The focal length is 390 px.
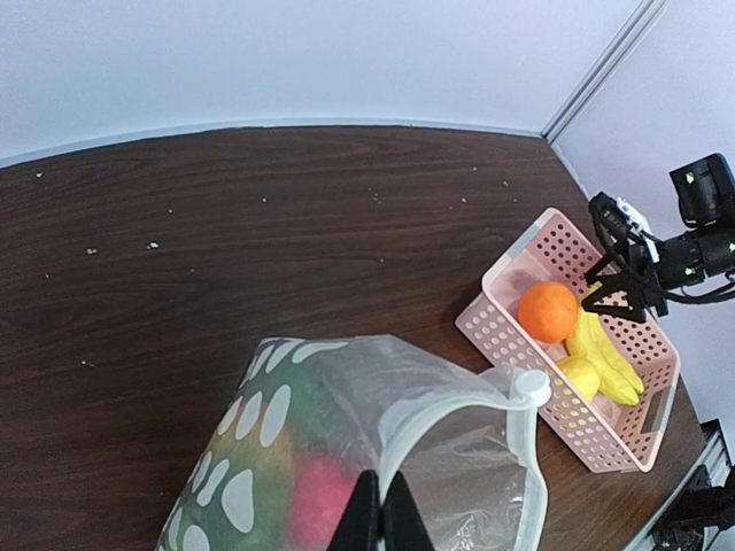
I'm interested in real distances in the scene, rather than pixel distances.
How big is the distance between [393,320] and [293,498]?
11.65 inches

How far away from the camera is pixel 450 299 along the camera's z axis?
1.470 ft

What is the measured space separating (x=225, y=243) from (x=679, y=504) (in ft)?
2.374

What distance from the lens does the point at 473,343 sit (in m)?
0.417

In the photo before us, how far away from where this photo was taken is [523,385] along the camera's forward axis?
0.482 feet

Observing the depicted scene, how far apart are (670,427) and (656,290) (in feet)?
1.032

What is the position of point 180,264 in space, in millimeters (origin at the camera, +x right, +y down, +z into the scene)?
(-202, -23, 362)

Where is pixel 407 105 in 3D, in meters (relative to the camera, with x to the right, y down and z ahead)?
(0.049, -0.297, 0.584)

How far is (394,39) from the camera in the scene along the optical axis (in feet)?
1.520

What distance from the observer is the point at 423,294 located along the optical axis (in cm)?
43.9

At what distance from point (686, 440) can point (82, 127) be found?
1.027 meters

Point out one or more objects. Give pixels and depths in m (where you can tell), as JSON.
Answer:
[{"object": "zip-top bag", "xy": [345, 425], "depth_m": 0.114}, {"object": "white slider", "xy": [531, 385], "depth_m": 0.147}, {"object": "zipper", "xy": [459, 403]}, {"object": "table", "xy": [230, 230], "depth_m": 0.399}]

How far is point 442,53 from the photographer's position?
0.509m

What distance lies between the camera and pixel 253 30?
382 mm

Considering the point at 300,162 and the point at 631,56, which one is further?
the point at 631,56

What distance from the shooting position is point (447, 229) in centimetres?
50.2

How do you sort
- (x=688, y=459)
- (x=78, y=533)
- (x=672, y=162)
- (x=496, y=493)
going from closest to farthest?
(x=496, y=493), (x=78, y=533), (x=688, y=459), (x=672, y=162)

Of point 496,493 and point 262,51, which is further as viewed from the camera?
point 262,51
